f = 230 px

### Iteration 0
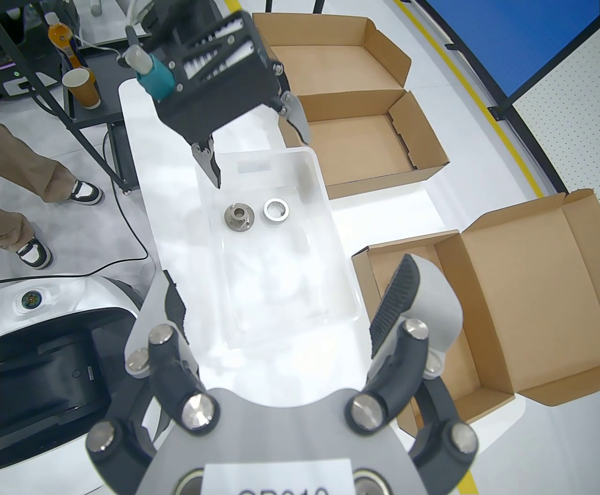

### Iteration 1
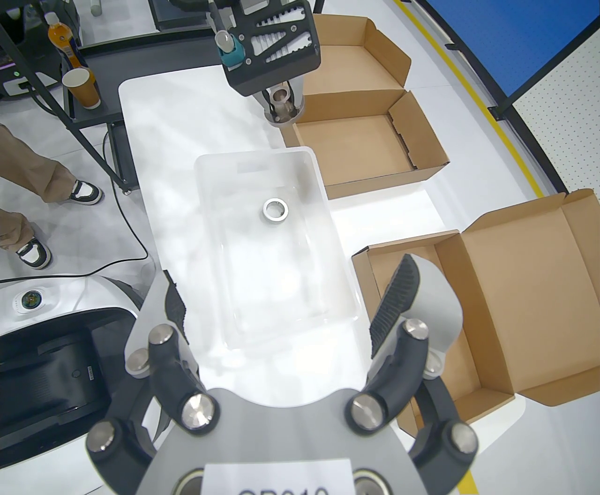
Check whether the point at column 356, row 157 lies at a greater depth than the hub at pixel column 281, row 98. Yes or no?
yes

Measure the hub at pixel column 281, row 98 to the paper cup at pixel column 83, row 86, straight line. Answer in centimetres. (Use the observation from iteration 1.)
70.4 cm

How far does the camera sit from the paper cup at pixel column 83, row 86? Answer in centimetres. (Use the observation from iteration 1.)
About 58.7 cm.

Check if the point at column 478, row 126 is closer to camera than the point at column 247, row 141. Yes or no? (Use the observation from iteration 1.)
no

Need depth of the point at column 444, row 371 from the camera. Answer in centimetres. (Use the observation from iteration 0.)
About 41.8 cm from the camera.

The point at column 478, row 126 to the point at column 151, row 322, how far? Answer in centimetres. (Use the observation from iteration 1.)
Roughly 207.2 cm.

